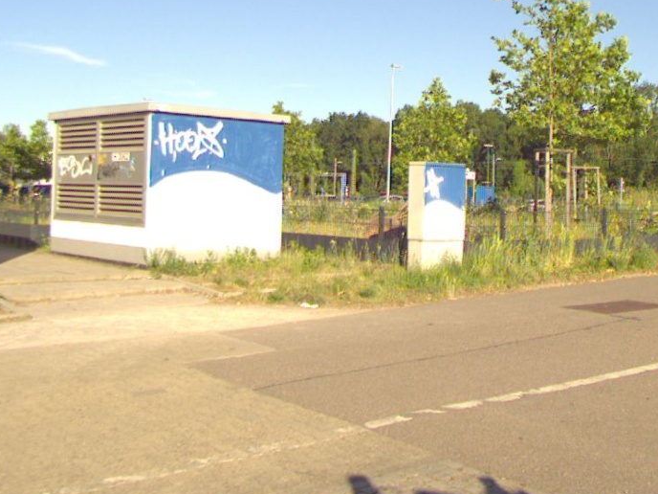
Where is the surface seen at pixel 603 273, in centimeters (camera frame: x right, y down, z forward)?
(369, 33, 1265)

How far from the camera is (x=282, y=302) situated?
32.8ft

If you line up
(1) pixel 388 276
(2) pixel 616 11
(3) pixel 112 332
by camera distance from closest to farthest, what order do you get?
(3) pixel 112 332
(1) pixel 388 276
(2) pixel 616 11

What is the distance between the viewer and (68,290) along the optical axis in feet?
32.9

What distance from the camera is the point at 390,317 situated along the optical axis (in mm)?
9080

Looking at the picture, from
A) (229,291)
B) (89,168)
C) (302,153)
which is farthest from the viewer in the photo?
(302,153)

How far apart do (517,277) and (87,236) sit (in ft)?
18.7

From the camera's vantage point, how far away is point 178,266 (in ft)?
37.6

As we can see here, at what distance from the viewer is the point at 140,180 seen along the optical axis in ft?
38.4

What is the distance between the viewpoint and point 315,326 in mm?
8557

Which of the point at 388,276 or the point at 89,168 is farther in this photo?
the point at 89,168

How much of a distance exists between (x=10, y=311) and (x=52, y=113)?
209 inches

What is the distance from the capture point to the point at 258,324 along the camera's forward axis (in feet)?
28.5

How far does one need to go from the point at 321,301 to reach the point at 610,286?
3.56 m

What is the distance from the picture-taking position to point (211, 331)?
8.33 metres

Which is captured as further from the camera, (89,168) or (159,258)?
(89,168)

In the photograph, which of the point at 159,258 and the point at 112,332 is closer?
the point at 112,332

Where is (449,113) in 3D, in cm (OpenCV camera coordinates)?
(472, -499, 3633)

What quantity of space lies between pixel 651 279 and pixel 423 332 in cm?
498

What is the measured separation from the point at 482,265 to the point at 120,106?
4971 millimetres

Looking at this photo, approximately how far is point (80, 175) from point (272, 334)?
5887 millimetres

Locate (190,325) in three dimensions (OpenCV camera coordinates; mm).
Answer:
(-1221, 668, 8610)

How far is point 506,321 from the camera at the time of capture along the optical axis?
8.84 meters
